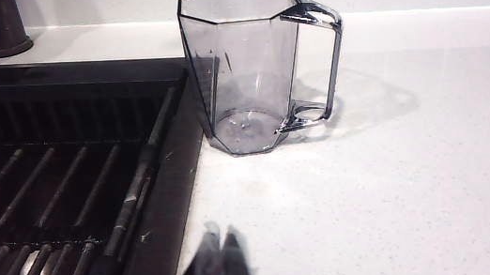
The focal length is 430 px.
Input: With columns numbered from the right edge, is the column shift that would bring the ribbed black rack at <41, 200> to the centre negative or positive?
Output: negative
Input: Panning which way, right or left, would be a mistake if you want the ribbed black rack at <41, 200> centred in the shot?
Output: right
